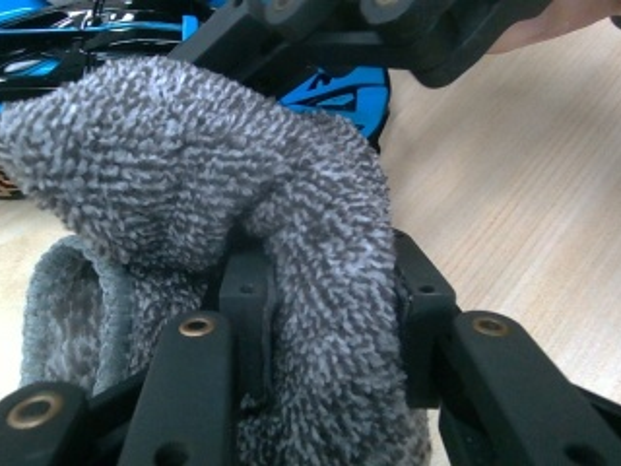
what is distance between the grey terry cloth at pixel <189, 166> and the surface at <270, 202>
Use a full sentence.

Taking depth into account, the grey terry cloth at pixel <189, 166> and the surface at <270, 202> are 1.5 cm apart.

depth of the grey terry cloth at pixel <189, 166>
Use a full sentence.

The camera's distance to the grey terry cloth at pixel <189, 166> comes out to 6.8 cm.

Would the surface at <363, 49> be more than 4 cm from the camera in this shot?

yes

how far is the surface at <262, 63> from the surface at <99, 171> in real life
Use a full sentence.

The Euclidean distance from the surface at <99, 171> to the surface at <262, 63> measures 4.1 cm.

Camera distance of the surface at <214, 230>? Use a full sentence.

The estimated depth of the surface at <214, 230> from the camera is 7.2 cm.

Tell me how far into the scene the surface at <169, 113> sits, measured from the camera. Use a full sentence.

The range from the camera to the surface at <169, 113> is 6.8 cm.

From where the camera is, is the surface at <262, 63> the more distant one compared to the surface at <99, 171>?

yes

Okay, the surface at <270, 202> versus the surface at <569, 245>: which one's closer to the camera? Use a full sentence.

Of the two, the surface at <270, 202> and the surface at <569, 245>, the one nearest the camera is the surface at <270, 202>.

